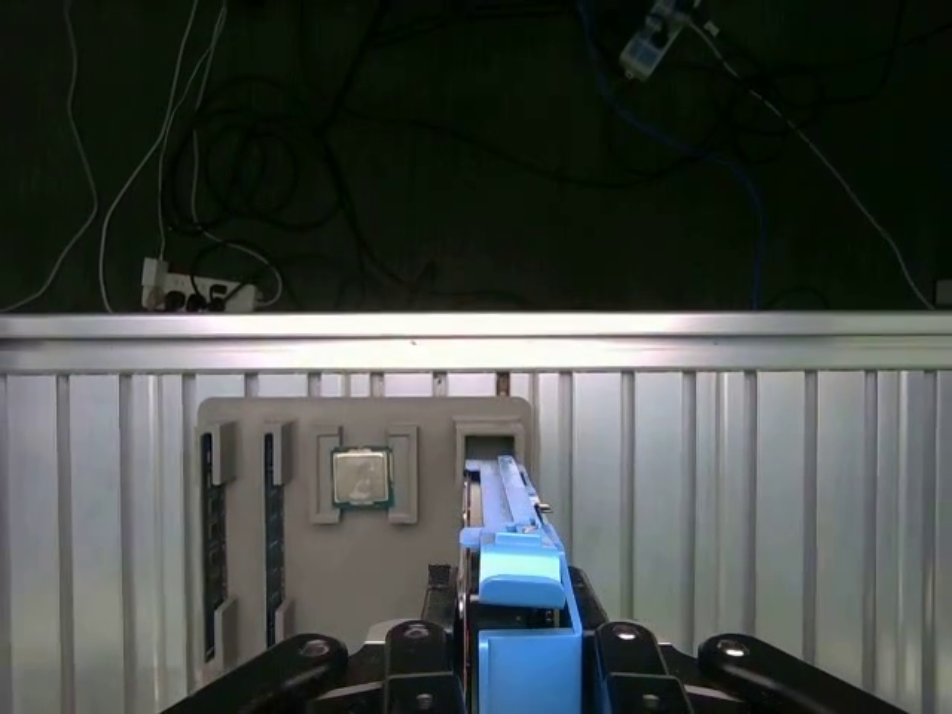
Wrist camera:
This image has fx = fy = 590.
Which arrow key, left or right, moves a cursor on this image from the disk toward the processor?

left

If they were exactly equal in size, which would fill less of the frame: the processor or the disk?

the processor

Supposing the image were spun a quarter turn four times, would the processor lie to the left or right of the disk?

left

